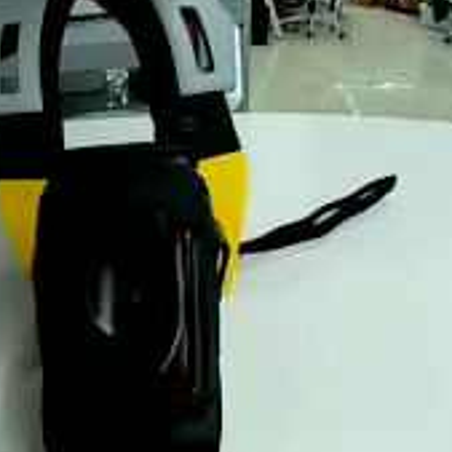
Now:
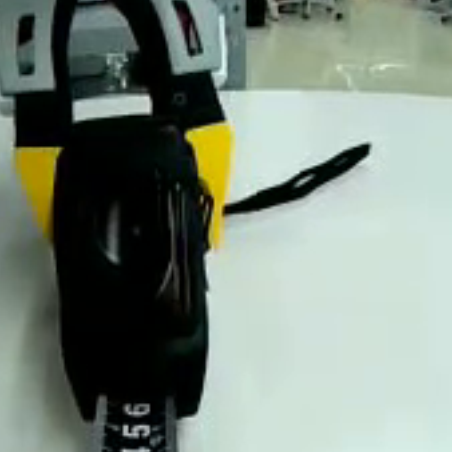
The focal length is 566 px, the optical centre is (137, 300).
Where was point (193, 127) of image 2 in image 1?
[206, 156]
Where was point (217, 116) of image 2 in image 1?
[232, 144]
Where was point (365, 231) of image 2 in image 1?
[390, 278]
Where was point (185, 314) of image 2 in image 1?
[191, 408]
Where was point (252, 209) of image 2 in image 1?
[264, 251]
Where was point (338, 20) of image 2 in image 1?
[341, 39]
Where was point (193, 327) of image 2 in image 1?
[201, 424]
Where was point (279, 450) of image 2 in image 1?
out of view
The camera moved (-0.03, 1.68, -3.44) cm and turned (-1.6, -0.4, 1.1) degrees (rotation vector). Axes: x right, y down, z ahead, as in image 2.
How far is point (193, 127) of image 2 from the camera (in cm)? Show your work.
Match in image 1: (206, 156)
Lens distortion: too large to triangulate
Depth ≈ 21.5 cm
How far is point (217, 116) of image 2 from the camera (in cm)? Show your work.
Match in image 1: (232, 144)
Lens distortion: too large to triangulate
Depth ≈ 21.5 cm
